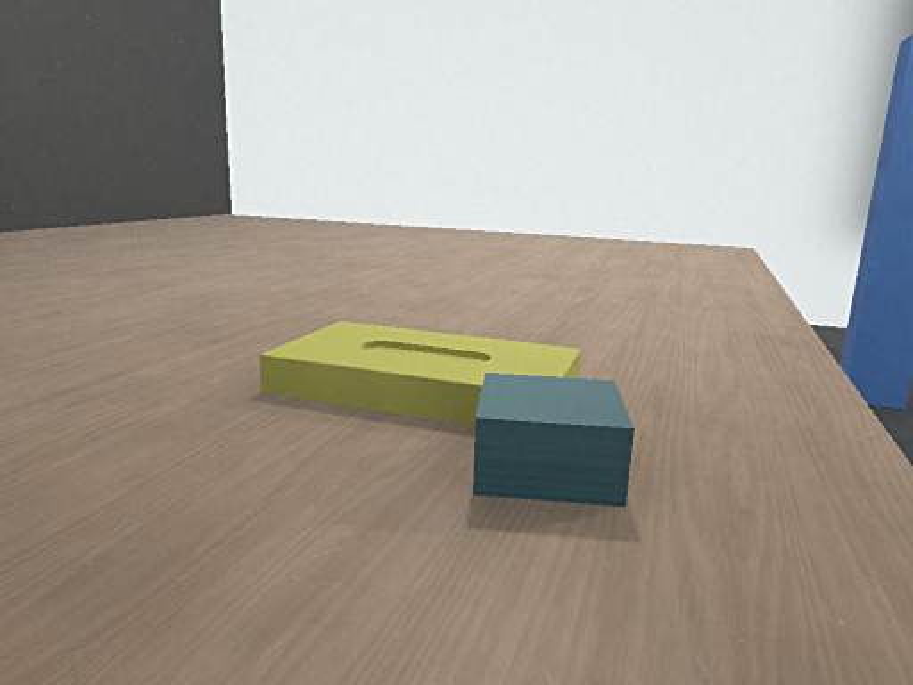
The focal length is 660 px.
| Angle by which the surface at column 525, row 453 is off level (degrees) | 90° |
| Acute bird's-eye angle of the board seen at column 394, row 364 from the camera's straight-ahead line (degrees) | 71° |
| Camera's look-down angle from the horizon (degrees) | 15° |
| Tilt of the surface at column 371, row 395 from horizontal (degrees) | 90° |
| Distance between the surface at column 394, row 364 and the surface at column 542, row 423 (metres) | 0.102 m |
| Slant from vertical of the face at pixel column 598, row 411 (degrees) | 90° |
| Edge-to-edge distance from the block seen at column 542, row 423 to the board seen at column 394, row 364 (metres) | 0.004 m |
